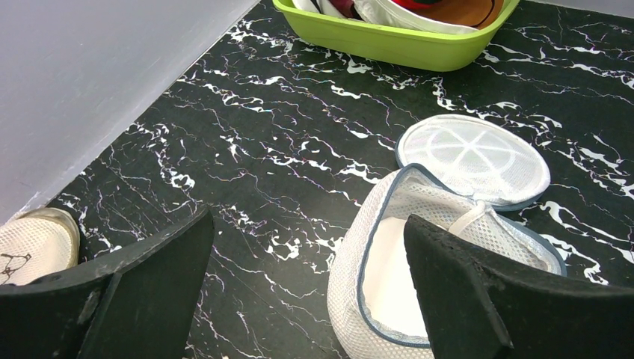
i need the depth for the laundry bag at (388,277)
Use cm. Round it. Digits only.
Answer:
30
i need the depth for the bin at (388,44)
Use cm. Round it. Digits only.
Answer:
44
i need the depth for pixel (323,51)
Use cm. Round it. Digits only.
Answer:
54
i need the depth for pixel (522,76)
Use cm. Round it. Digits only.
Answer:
43
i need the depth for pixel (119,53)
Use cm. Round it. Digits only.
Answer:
52
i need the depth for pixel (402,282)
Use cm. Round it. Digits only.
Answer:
30
